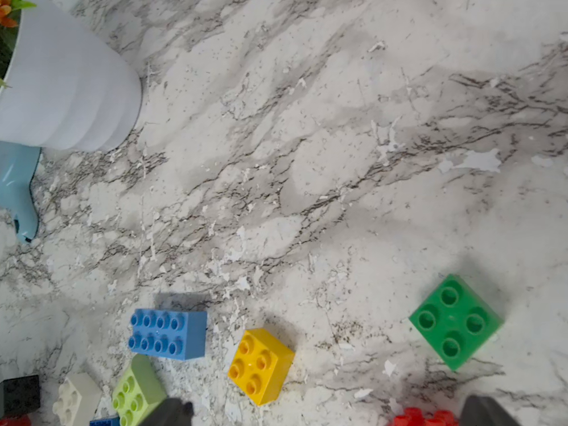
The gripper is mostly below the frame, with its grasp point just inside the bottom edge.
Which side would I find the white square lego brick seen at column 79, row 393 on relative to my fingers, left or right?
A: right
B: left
B
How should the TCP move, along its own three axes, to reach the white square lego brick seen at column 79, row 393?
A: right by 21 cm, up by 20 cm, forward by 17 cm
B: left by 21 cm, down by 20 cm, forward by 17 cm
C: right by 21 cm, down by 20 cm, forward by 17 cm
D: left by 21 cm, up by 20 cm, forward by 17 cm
B
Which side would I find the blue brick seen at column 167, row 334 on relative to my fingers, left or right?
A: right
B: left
B
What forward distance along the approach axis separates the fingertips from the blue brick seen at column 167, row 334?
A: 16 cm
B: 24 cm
A
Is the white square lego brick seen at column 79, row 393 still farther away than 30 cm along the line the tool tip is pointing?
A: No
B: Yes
A
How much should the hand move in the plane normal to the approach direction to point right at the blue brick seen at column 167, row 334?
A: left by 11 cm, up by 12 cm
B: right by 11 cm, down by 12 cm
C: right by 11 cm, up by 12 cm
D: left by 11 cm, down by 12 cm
D
